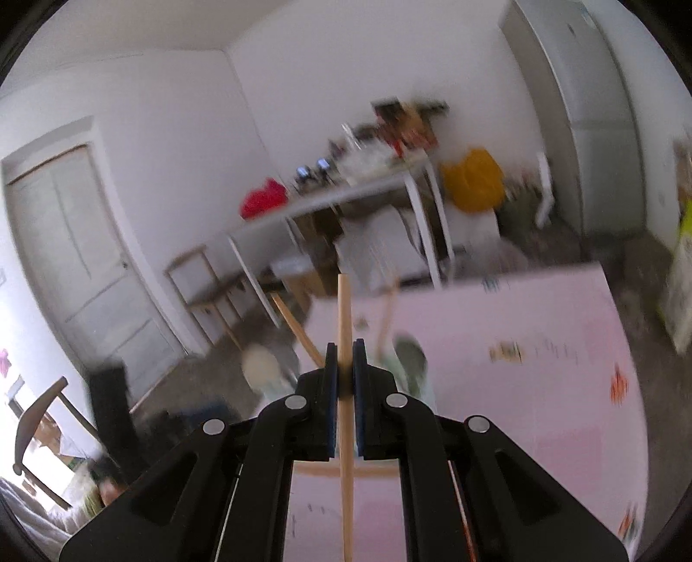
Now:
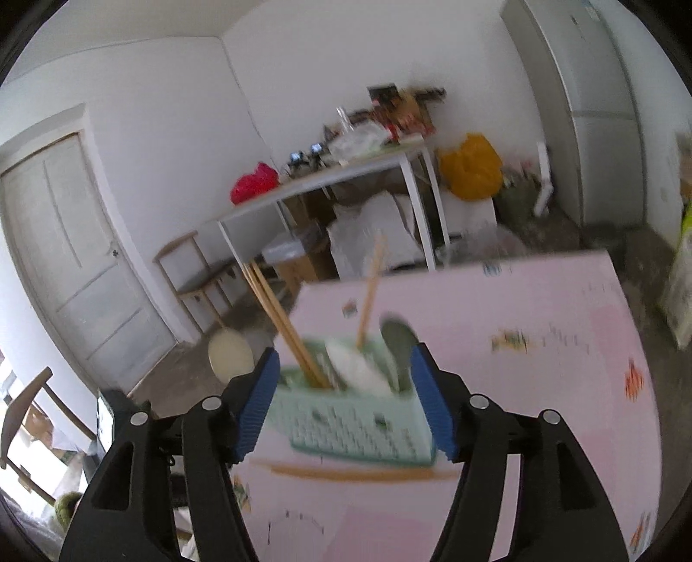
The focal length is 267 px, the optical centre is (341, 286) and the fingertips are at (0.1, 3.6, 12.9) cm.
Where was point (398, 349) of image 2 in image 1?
[407, 361]
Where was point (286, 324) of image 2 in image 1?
[308, 337]
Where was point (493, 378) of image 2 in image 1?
[490, 387]
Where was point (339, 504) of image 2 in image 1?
[357, 497]
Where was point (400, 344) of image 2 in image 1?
[408, 356]
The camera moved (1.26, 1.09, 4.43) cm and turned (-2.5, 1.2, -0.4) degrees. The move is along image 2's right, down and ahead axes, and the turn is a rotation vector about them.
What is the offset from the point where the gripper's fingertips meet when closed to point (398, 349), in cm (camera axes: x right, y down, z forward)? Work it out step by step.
Match in image 1: (407, 361)
Lens distortion: small
With the camera's turn undone = (407, 361) rotated by (2.5, -1.2, 0.4) degrees = (400, 349)
Disparity in x = 400 - 398 = 2 px, too small to triangulate
Depth ≈ 17.9 cm
Right of the camera ≈ 4.0 cm
Down from the camera ≈ 4.4 cm
From the fingertips = (right, down, depth) - fingertips = (4.0, 4.4, 17.9) - (0.1, 3.6, 12.9) = (3.9, 0.8, 5.0) cm
Between the fingers? no
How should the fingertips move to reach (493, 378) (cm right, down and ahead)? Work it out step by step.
Match in image 1: (490, 387)
Lens distortion: too large to triangulate
Depth ≈ 27.7 cm
Right of the camera ≈ 18.8 cm
Down from the camera ≈ 11.5 cm
From the fingertips = (right, down, depth) - fingertips = (18.8, 11.5, 27.7) - (0.1, 3.6, 12.9) = (18.7, 7.9, 14.8) cm
Between the fingers? no
